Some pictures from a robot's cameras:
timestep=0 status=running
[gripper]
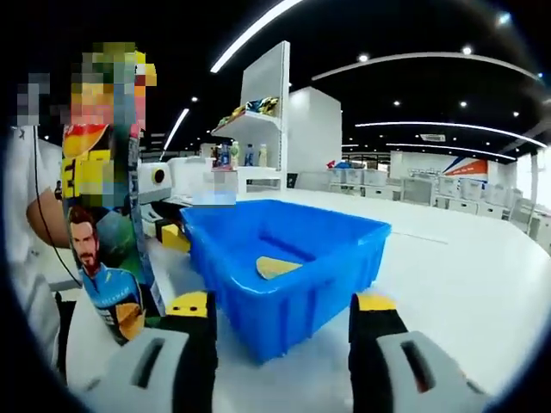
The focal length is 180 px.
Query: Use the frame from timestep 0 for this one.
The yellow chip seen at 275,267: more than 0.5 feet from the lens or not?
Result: yes
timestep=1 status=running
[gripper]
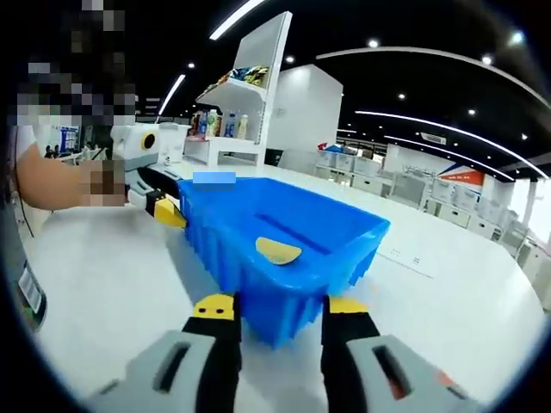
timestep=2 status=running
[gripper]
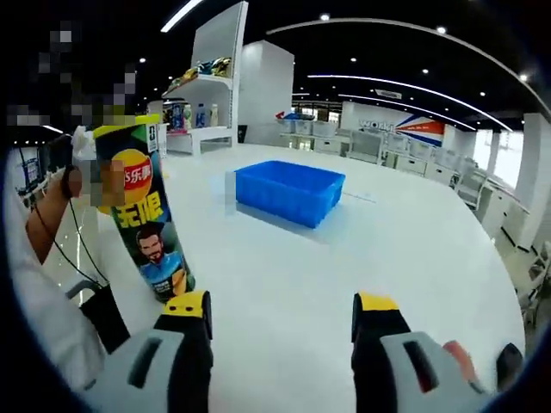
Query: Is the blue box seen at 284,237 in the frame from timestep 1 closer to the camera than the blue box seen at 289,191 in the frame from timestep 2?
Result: yes
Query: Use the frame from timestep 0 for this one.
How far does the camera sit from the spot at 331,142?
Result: 10.6 feet
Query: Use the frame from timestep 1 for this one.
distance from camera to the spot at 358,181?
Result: 7.2 feet
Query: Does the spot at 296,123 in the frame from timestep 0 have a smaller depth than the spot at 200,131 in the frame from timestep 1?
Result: no
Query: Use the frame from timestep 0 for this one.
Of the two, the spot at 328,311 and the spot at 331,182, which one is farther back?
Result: the spot at 331,182
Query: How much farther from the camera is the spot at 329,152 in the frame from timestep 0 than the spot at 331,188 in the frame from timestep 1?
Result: 8.1 feet
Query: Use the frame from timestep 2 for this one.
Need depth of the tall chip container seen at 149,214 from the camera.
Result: 0.4 feet
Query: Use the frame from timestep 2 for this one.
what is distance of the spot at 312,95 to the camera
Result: 16.6 feet
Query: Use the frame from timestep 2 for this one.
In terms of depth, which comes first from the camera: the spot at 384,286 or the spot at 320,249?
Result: the spot at 384,286
